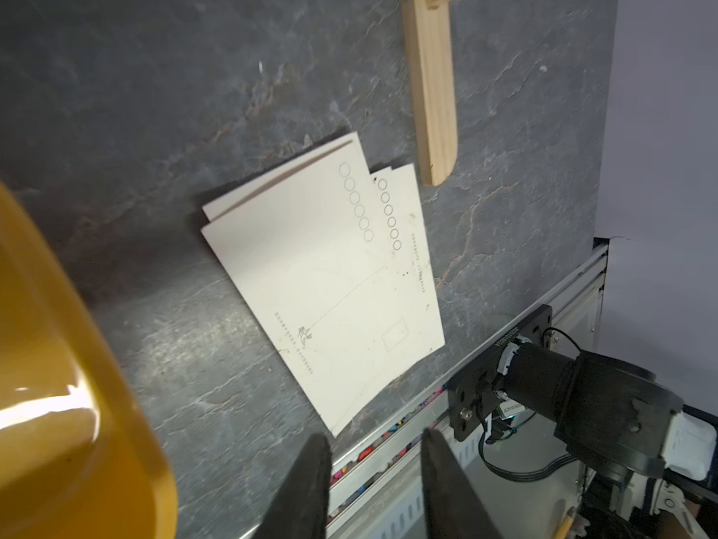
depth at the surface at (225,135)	15 centimeters.
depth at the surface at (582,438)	25 centimeters.
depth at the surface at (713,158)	39 centimeters.
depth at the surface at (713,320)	44 centimeters.
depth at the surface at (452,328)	29 centimeters.
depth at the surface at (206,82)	14 centimeters.
